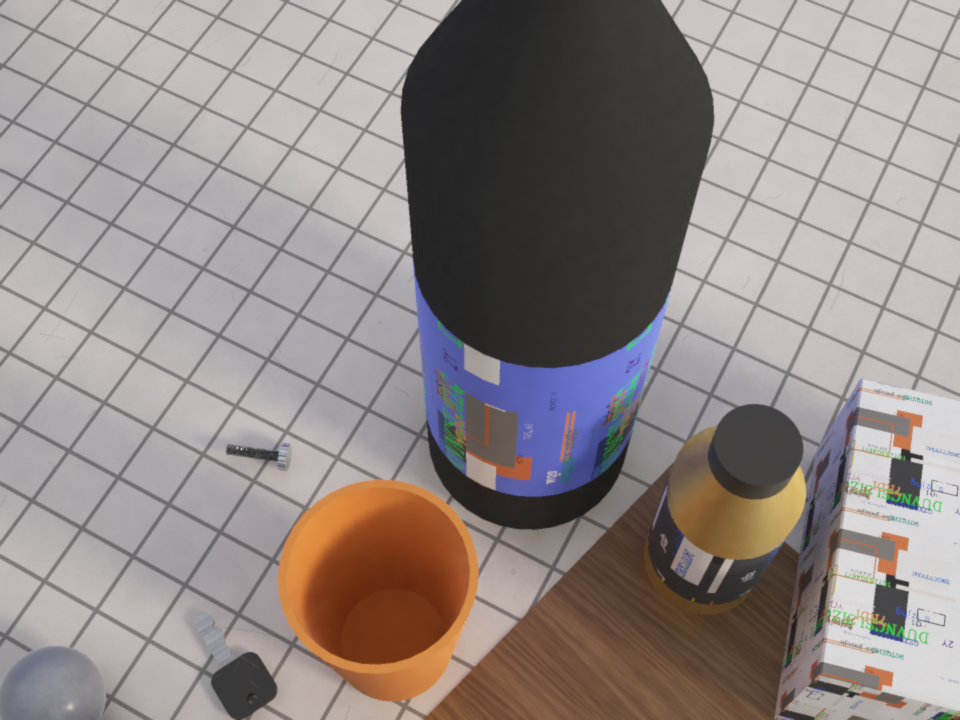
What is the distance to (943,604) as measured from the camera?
454 mm

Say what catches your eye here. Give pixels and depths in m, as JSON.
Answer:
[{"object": "bottle", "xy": [726, 510], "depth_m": 0.444}, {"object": "key", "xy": [236, 673], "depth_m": 0.515}]

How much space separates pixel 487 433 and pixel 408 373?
0.400 feet

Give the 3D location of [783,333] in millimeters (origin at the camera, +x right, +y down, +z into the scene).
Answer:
(140, -12, 590)

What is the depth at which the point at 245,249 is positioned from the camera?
1.999 feet

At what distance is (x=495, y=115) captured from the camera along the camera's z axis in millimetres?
324

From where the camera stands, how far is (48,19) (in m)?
0.673

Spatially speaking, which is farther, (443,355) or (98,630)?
(98,630)

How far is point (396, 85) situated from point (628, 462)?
0.767ft

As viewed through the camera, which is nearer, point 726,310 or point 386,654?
point 386,654

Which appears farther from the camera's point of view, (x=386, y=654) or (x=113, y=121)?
(x=113, y=121)

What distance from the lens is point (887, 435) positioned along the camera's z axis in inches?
19.02

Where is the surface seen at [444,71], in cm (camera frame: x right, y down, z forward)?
(-0.9, -7.6, 33.5)

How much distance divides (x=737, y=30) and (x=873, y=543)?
1.038 feet

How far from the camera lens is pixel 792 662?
499 mm

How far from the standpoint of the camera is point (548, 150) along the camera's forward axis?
0.324 meters

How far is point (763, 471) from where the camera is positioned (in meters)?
0.427

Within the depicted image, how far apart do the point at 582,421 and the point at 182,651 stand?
0.198m
